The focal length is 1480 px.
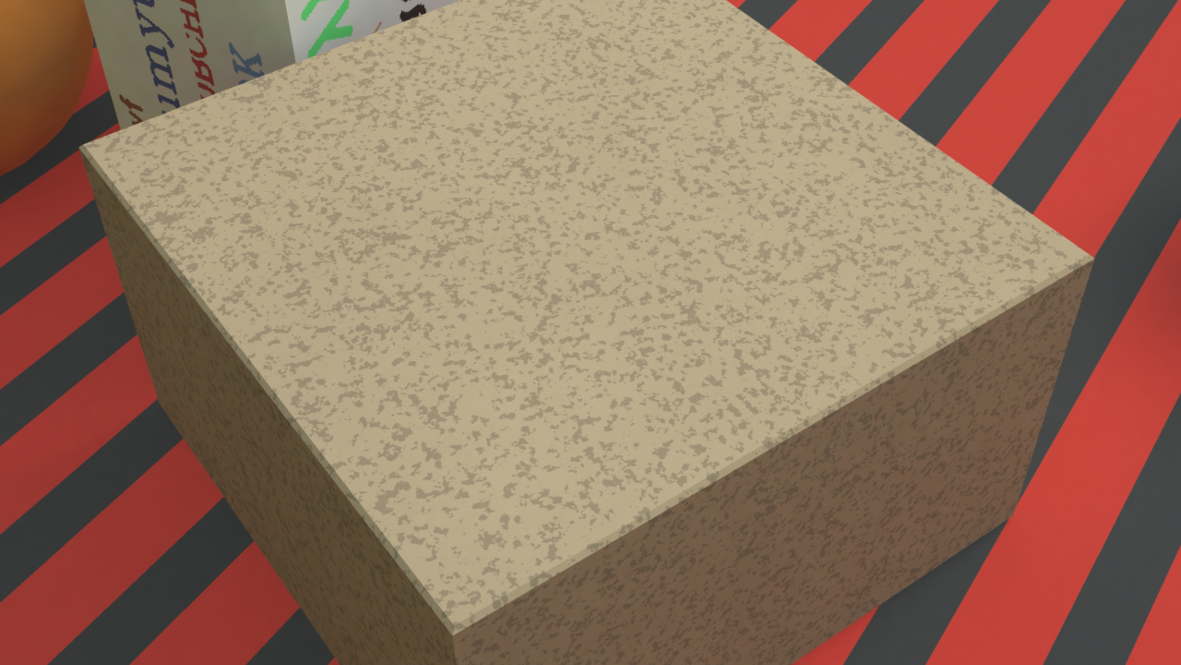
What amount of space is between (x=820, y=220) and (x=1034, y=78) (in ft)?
0.589

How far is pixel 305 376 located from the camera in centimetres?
23.2

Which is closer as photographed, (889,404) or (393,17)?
(889,404)

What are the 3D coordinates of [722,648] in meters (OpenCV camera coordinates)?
(0.023, 0.054, 0.254)

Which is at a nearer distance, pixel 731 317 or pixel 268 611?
pixel 731 317

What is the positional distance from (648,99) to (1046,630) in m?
0.126

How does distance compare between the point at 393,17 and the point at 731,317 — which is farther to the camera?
the point at 393,17

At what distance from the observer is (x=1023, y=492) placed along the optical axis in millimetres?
306

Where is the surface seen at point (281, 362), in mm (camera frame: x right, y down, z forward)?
(-49, 5, 234)

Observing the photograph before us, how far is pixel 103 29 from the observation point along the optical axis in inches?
12.88

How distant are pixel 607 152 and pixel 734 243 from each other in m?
0.033

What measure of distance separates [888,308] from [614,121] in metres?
0.067

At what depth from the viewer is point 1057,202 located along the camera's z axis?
1.217 ft

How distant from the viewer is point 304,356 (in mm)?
235

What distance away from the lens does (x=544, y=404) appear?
227 mm

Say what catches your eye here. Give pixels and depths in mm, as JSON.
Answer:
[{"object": "box", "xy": [585, 333], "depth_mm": 238}]

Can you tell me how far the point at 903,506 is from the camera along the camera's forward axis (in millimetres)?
264

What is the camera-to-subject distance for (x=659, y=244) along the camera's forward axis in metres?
0.253
